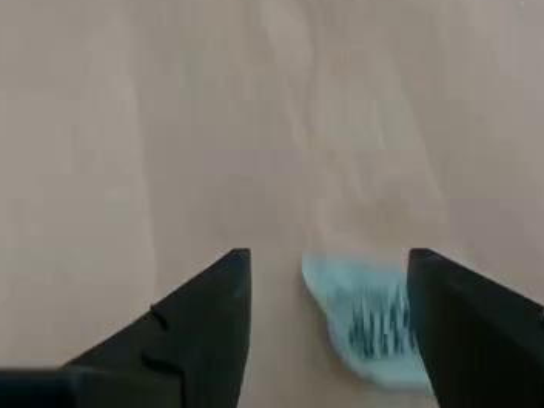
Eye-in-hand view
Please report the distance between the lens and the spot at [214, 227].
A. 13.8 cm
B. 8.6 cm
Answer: A
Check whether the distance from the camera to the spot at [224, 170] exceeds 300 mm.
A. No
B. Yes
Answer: A
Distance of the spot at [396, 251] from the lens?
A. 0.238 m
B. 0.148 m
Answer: B
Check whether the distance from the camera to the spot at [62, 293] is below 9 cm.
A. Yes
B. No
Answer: B
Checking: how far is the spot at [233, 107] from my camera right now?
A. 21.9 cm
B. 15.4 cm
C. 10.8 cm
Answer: B
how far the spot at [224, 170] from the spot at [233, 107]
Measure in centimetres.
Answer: 2.2 cm
